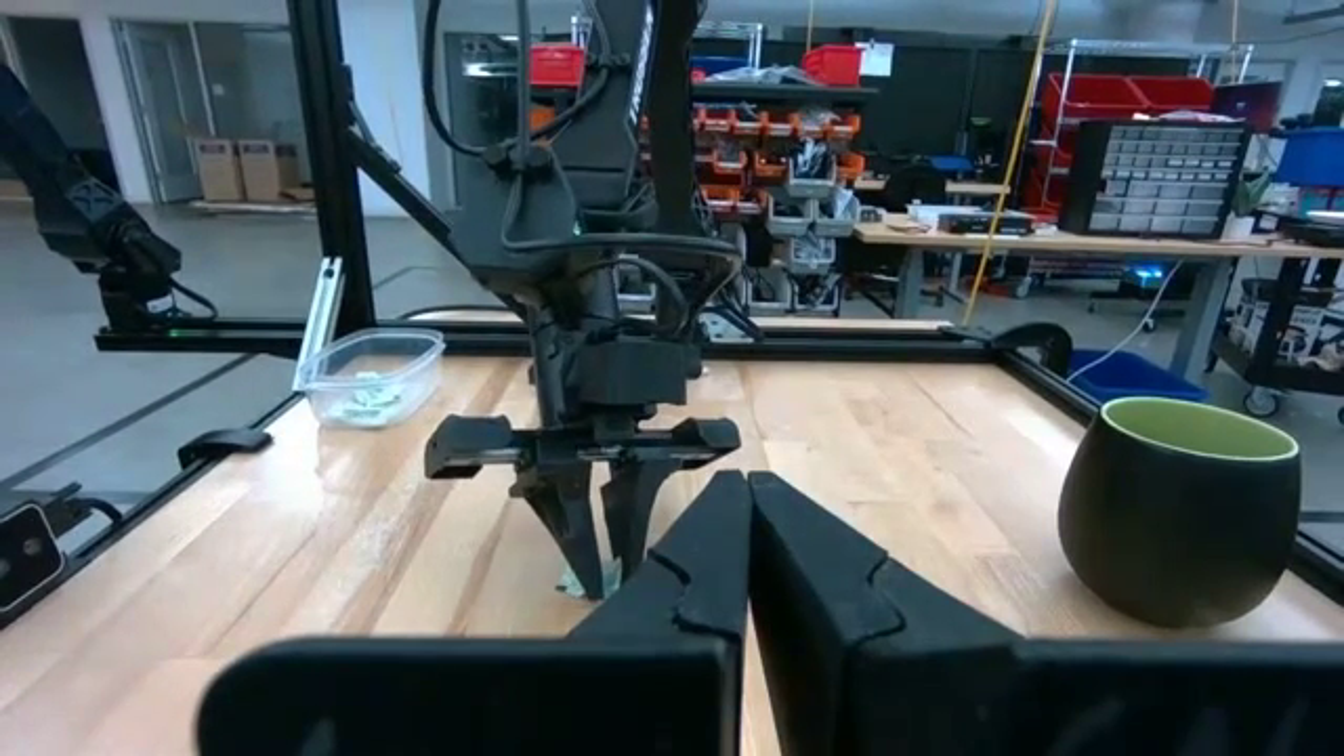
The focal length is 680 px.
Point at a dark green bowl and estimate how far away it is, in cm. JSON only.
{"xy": [1183, 484], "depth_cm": 32.9}
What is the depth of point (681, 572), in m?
0.07
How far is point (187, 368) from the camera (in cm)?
296.7
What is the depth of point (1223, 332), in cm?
282.0
